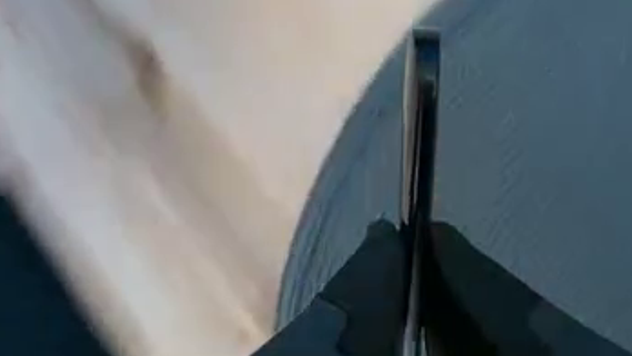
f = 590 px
Q: Camera distance of the surface at (476, 8)?
A. 3.6 inches
B. 2.0 inches
C. 6.7 inches
A: C. 6.7 inches
Q: Camera distance of the surface at (345, 233)?
A. 1.9 inches
B. 7.8 inches
C. 3.9 inches
D. 0.9 inches
A: B. 7.8 inches
Q: Camera distance of the surface at (73, 55)?
A. 15.7 inches
B. 6.5 inches
C. 4.1 inches
D. 10.1 inches
A: D. 10.1 inches
Q: Camera distance of the surface at (260, 218)?
A. 8.5 inches
B. 17.4 inches
A: A. 8.5 inches
